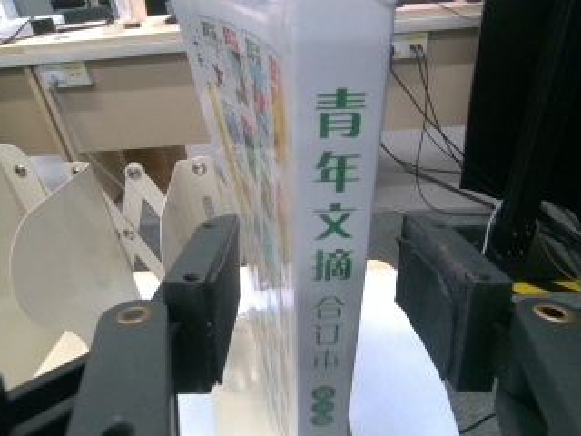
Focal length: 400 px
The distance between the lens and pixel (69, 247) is 26.0 cm.
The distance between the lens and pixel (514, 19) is 102.3 cm.
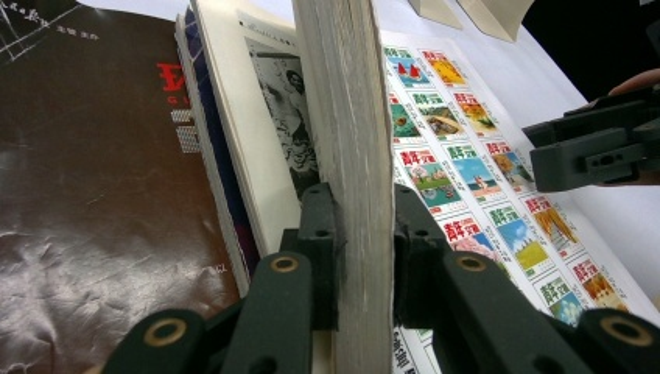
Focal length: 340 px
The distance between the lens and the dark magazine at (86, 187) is 11.1 cm.
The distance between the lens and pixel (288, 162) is 12.6 cm.
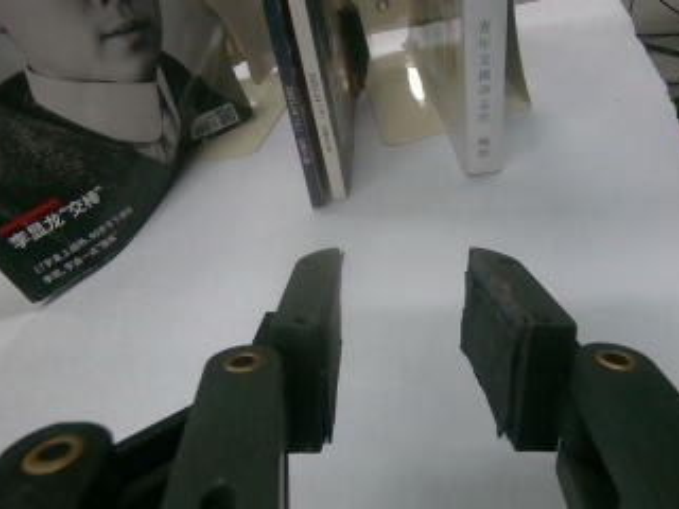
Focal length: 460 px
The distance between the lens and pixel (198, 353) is 19.4 cm.
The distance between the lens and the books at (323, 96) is 20.6 cm.
